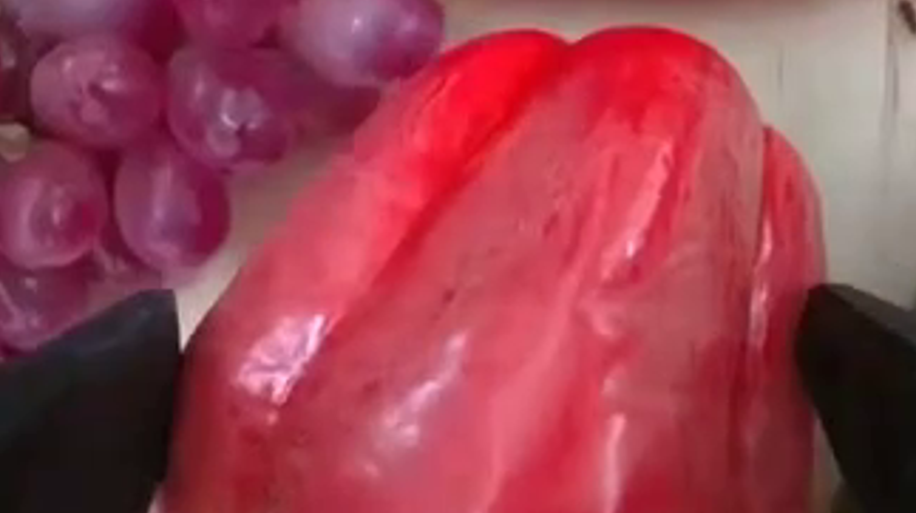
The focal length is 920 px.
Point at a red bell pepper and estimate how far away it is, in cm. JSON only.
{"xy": [492, 474], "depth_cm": 8.3}
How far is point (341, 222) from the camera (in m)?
0.098
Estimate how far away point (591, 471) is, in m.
0.085
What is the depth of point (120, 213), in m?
0.130
